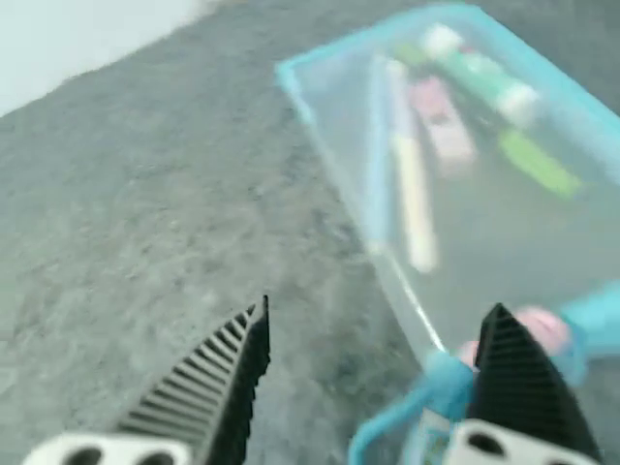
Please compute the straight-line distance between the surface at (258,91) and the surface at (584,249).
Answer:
around 8.9 inches
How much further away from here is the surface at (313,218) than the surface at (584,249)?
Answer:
around 1.9 inches
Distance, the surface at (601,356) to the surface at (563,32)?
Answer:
around 7.8 inches
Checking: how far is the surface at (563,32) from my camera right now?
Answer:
around 10.3 inches
